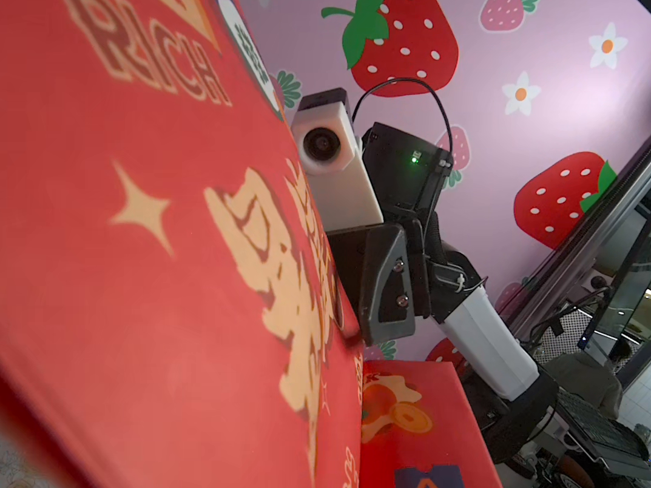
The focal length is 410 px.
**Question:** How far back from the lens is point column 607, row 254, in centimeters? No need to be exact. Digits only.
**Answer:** 69

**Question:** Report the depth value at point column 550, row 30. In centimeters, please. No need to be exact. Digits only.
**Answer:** 63

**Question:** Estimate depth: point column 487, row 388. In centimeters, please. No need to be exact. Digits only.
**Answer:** 47

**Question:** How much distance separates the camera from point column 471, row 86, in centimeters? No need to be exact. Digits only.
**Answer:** 65

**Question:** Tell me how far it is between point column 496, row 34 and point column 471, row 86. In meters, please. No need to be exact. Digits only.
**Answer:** 0.07

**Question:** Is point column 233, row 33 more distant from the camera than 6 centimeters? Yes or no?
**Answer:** yes

